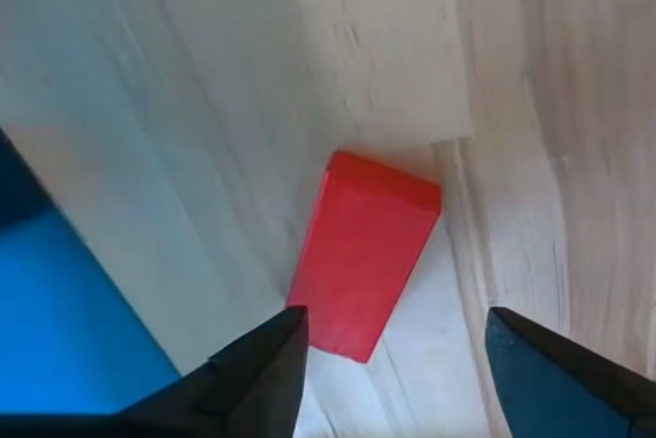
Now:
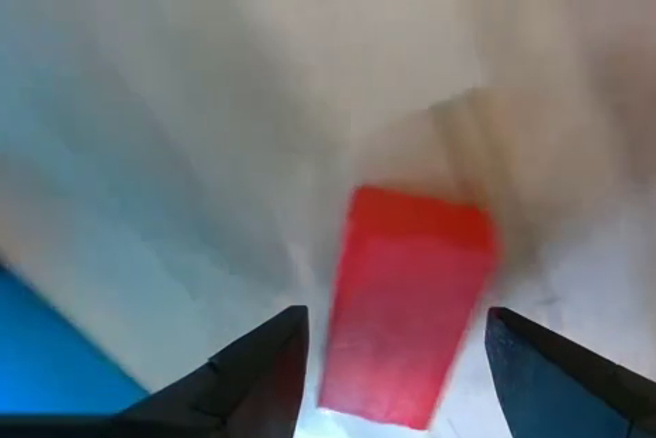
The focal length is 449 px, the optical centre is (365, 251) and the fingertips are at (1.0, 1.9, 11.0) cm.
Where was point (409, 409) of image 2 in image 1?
[355, 344]
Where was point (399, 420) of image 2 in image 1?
[346, 353]
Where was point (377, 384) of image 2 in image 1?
[330, 319]
